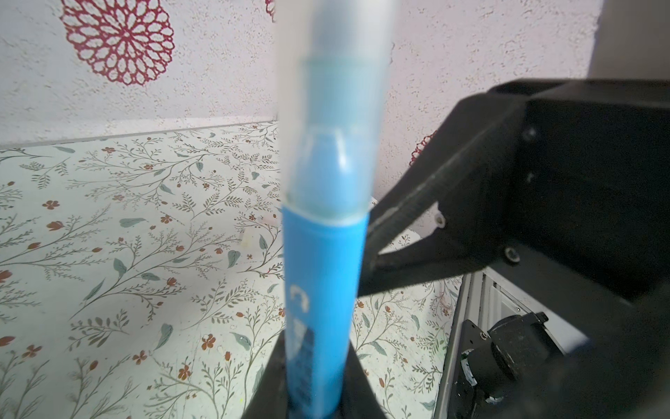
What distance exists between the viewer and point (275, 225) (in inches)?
18.52

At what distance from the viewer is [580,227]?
0.244 ft

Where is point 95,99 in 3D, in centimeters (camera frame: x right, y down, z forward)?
(-42.3, -19.5, 45.2)

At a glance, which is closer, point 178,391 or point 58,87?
point 178,391

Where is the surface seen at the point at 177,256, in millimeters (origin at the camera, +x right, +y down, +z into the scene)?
(-206, 70, 351)

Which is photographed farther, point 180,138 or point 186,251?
point 180,138

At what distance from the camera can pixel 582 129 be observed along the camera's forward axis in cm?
6.4

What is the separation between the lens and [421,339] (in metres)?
0.412

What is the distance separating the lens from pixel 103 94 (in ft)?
1.501

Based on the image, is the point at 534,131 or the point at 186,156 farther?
the point at 186,156

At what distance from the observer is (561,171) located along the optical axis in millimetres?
72

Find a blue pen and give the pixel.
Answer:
[321, 290]

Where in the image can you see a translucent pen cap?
[333, 108]

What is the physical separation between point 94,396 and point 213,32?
0.630 meters

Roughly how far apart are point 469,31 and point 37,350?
82.5 centimetres

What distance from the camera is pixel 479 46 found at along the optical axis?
1.643 ft

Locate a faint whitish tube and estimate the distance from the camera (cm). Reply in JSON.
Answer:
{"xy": [246, 241], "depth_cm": 41.6}

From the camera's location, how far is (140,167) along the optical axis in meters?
0.441

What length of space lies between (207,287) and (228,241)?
84 millimetres

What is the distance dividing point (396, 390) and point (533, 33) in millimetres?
643
